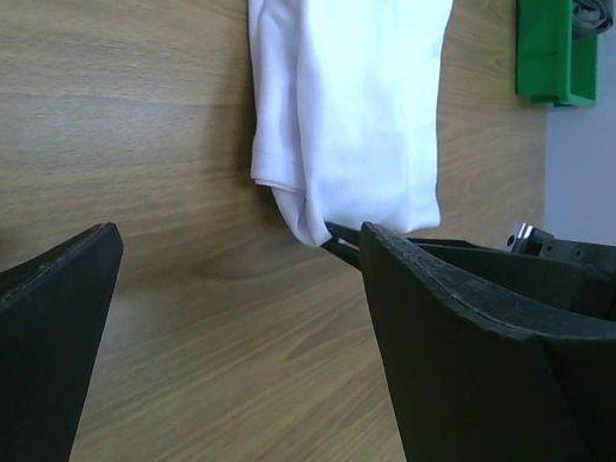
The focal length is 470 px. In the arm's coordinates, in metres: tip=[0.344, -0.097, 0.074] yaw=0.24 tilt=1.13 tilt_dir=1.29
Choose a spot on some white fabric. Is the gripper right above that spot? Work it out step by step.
White fabric: at (347, 23)
Where the gripper would land: (128, 223)
Offset right in the picture ≈ 0.113 m
Offset up in the picture ≈ 0.103 m
Picture right, in the arm's axes = (cos(yaw), sin(yaw)) = (cos(0.24), sin(0.24)) = (0.971, 0.238)
Picture up, in the arm's axes = (-sin(yaw), cos(yaw)) = (-0.238, 0.971)
Move = offset right · picture right + offset up · picture up = 0.113 · (0.971, 0.238) + 0.103 · (-0.238, 0.971) = (0.085, 0.127) m
Target = tip + move = (0.344, -0.097) + (0.085, 0.127) = (0.429, 0.030) m
Distance to move = √(0.085² + 0.127²) = 0.153 m
Lined up (within 0.02 m)? 0.153 ≥ 0.02, so no
